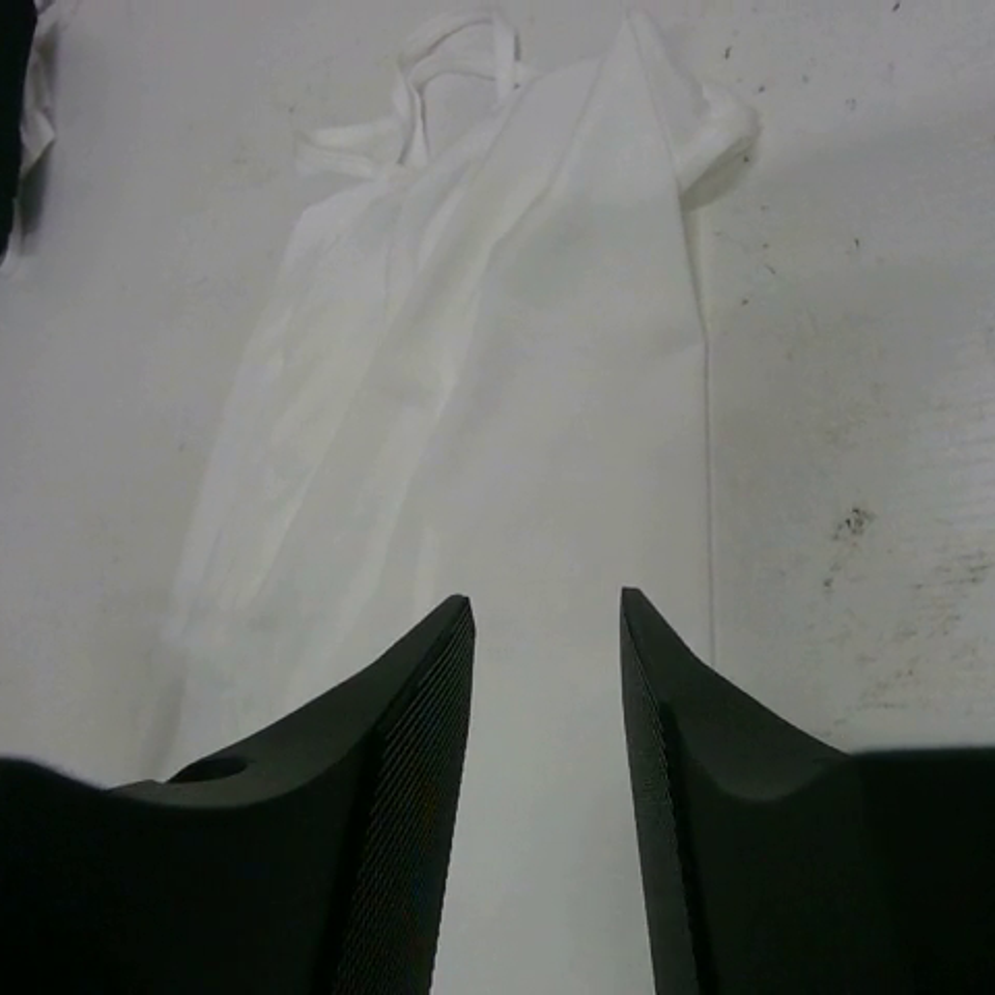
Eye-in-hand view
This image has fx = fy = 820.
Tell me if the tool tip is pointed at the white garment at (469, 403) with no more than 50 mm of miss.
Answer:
nope
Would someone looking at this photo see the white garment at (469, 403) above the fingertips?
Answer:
yep
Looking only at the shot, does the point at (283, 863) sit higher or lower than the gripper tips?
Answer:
lower
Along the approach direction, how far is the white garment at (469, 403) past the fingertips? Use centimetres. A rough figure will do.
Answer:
14 cm
